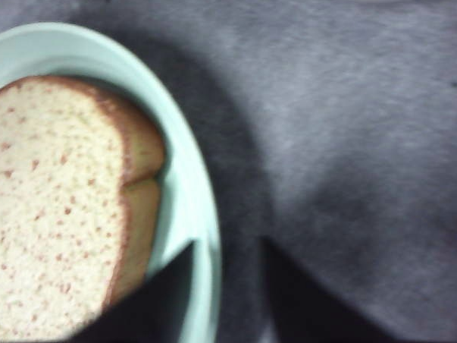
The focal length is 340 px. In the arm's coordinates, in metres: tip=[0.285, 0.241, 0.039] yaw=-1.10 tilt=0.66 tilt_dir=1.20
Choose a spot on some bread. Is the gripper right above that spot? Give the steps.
Bread: pixel (47, 212)
Going straight down, the gripper lands at: (230, 248)
Error right in the image ~ -0.083 m
Error up in the image ~ 0.011 m
Image right, in the arm's axes = (cos(yaw), sin(yaw)) = (cos(-1.10), sin(-1.10)) = (0.454, -0.891)
Image up, in the arm's axes = (-sin(yaw), cos(yaw)) = (0.891, 0.454)
Move = error right * image right + error up * image up = -0.083 * (0.454, -0.891) + 0.011 * (0.891, 0.454) = (-0.028, 0.079) m
New position = tip + move = (0.285, 0.241) + (-0.028, 0.079) = (0.257, 0.320) m
Distance to move = sqrt((-0.028)**2 + 0.079**2) = 0.084 m
Lined up (within 0.02 m)? 0.084 >= 0.02, so no
